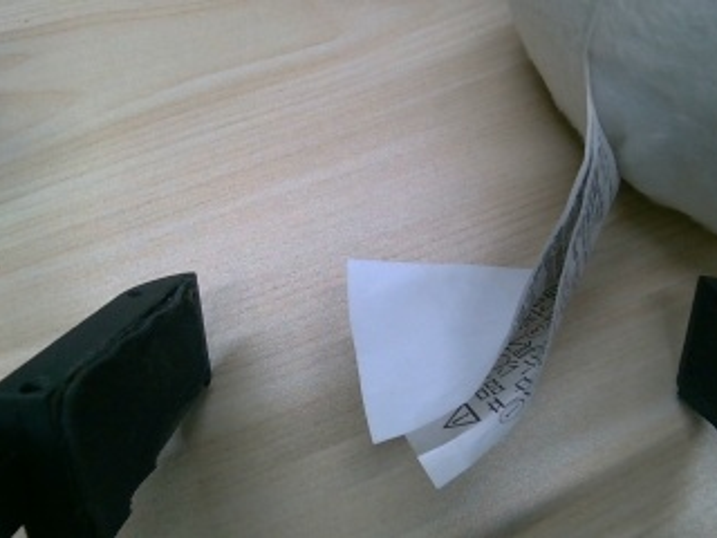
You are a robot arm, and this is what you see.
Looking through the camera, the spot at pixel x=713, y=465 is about 8.3 cm away.
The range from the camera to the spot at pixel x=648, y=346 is 9.4 cm.
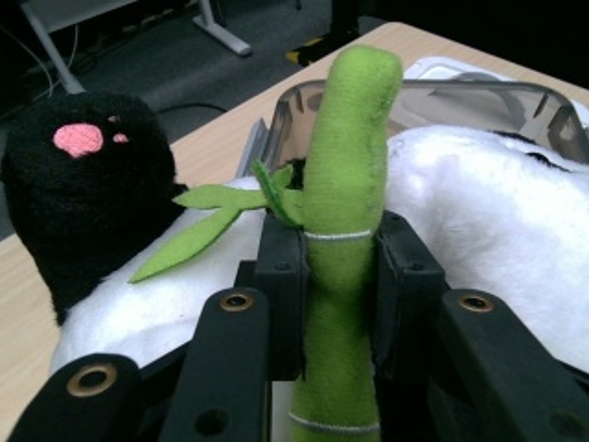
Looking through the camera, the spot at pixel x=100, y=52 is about 207.3 cm away.
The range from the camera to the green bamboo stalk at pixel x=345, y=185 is 8.7 cm.
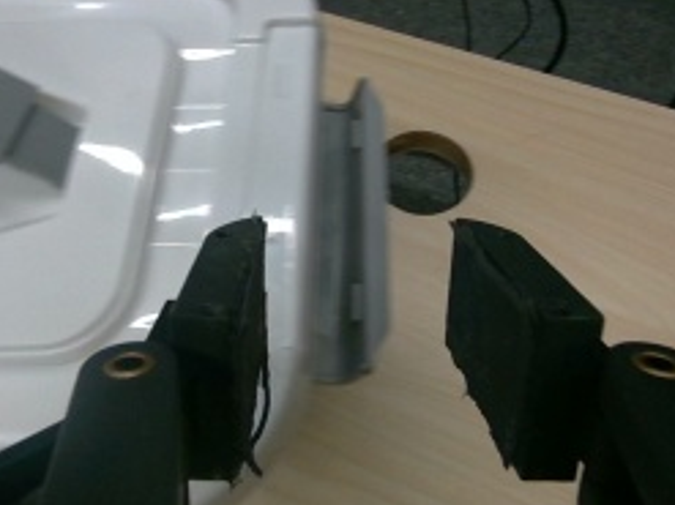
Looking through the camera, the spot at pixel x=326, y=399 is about 24.8 cm away.
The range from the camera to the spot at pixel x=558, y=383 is 7.4 cm.
